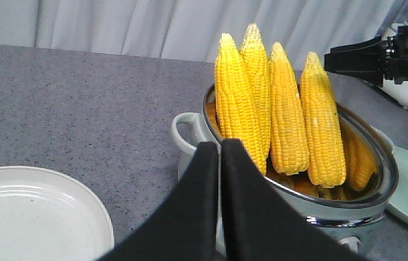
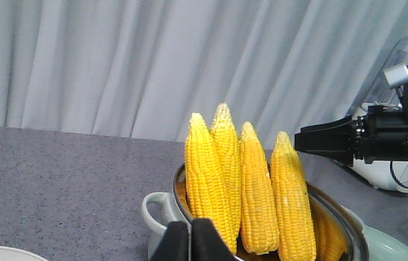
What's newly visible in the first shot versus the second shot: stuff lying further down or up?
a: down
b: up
a
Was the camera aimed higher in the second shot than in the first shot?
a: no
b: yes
b
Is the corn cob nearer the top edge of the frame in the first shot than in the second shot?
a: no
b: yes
b
